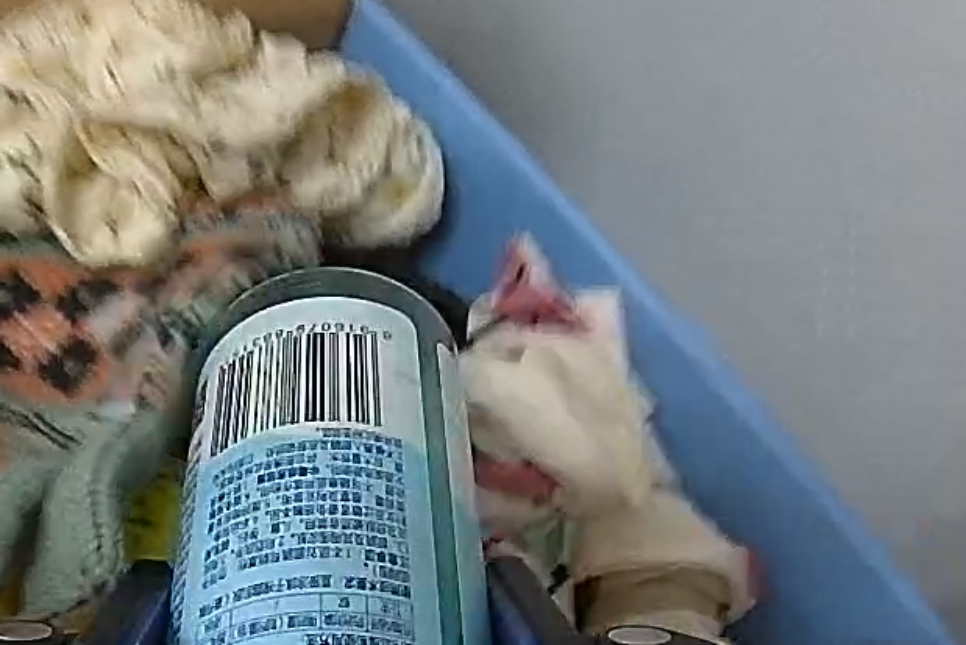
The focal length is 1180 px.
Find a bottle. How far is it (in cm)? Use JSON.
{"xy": [325, 539], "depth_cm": 12.6}
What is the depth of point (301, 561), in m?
0.123
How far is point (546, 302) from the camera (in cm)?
22.0
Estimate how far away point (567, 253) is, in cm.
25.6
